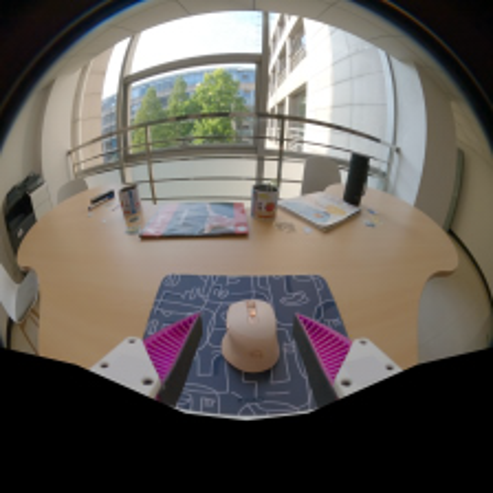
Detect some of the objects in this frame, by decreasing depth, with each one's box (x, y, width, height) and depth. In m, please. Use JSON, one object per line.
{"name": "white chair", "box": [302, 156, 39, 38], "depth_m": 1.352}
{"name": "black cylindrical speaker", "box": [343, 154, 27, 53], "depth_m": 0.653}
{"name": "white book", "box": [277, 191, 84, 40], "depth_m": 0.599}
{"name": "printed mug", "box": [119, 185, 24, 48], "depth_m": 0.522}
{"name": "red magazine", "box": [139, 202, 110, 36], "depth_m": 0.515}
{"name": "printed mug", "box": [251, 185, 29, 33], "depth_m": 0.503}
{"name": "beige computer mouse", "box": [222, 299, 58, 73], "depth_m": 0.197}
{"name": "dark blue mouse pad", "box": [143, 275, 205, 141], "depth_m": 0.184}

